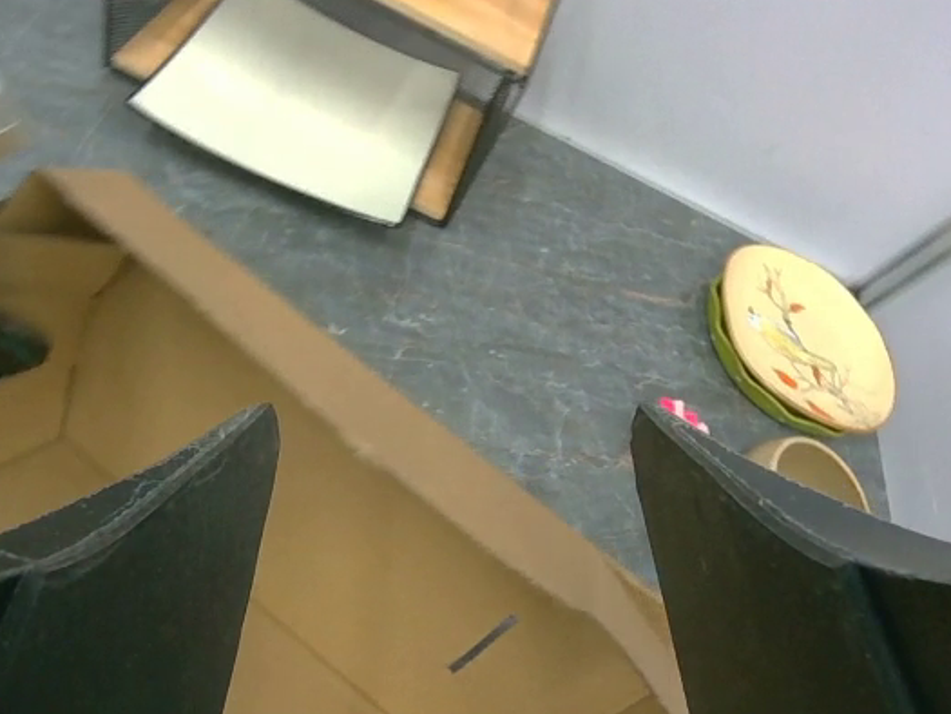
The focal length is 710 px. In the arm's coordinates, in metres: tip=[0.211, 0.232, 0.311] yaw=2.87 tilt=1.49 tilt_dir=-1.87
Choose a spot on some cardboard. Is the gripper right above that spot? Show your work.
Cardboard: at (189, 352)
Spot straight below the gripper: (264, 664)
Offset right in the picture ≈ -0.066 m
Offset up in the picture ≈ 0.108 m
Picture right, in the arm's axes = (cos(yaw), sin(yaw)) = (cos(2.87), sin(2.87)) = (-0.963, 0.268)
Picture up, in the arm's axes = (-sin(yaw), cos(yaw)) = (-0.268, -0.963)
Move = offset right × picture right + offset up × picture up = -0.066 × (-0.963, 0.268) + 0.108 × (-0.268, -0.963) = (0.035, -0.122) m
Goal = tip + move = (0.211, 0.232) + (0.035, -0.122) = (0.246, 0.110) m
Distance to move = √(0.035² + (-0.122)²) = 0.127 m
Lined up (within 0.02 m)? 0.127 ≥ 0.02, so no
